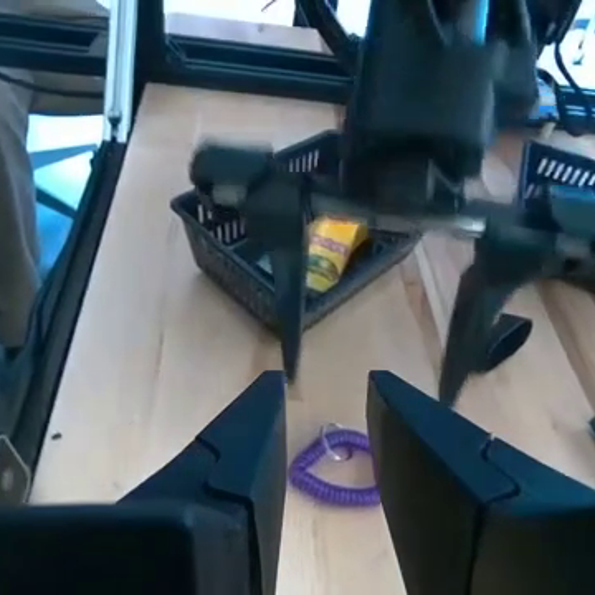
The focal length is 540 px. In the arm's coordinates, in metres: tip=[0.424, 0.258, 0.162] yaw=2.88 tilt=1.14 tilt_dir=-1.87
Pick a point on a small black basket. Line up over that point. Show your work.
Small black basket: pixel (228, 255)
Where the gripper would land: below the image
Error right in the image ≈ -0.035 m
Error up in the image ≈ 0.163 m
Image right, in the arm's axes = (cos(yaw), sin(yaw)) = (cos(2.88), sin(2.88)) = (-0.966, 0.259)
Image up, in the arm's axes = (-sin(yaw), cos(yaw)) = (-0.259, -0.966)
Move = error right × image right + error up × image up = -0.035 × (-0.966, 0.259) + 0.163 × (-0.259, -0.966) = (-0.008, -0.167) m
Goal = tip + move = (0.424, 0.258) + (-0.008, -0.167) = (0.416, 0.091) m
Length of the move = √((-0.008)² + (-0.167)²) = 0.167 m
Already lined up (within 0.02 m)? 0.167 ≥ 0.02, so no
